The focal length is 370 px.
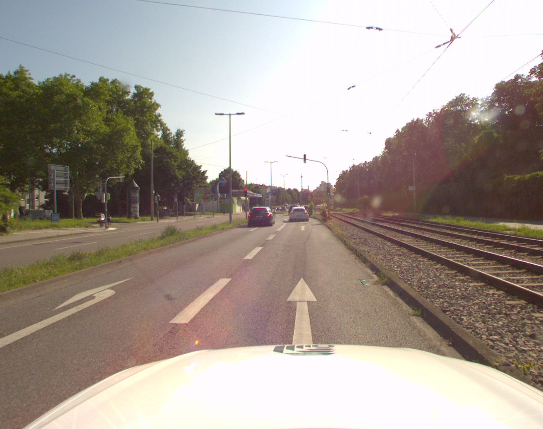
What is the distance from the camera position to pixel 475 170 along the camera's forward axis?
29264mm

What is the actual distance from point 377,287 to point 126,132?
48324 mm

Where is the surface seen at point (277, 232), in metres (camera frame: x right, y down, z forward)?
(0.48, 1.06, 23.27)

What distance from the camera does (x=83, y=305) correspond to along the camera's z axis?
6351 millimetres

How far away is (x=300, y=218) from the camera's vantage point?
34164mm

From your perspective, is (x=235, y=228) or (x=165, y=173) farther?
(x=165, y=173)

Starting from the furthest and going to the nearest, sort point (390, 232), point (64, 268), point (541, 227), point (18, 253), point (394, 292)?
point (390, 232), point (541, 227), point (18, 253), point (64, 268), point (394, 292)

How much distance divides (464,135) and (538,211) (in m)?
24.7

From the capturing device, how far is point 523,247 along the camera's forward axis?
480 inches

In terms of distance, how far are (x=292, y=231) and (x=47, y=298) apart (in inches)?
690

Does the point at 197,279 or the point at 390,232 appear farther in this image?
the point at 390,232

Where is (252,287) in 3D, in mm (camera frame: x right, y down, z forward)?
(-343, 1388, 7311)

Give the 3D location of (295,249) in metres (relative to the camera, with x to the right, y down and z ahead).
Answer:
(0.95, 1.24, 13.66)

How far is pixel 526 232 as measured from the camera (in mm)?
14693

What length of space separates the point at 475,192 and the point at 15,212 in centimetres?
3440

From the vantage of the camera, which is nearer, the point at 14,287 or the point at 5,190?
the point at 14,287

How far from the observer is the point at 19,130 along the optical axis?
160 ft

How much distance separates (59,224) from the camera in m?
35.1

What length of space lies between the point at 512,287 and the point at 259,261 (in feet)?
21.4

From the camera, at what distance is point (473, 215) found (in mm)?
30276

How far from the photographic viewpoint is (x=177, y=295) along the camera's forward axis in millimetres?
6860

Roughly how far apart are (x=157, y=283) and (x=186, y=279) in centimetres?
72

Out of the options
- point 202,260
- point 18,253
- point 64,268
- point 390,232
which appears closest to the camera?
point 64,268
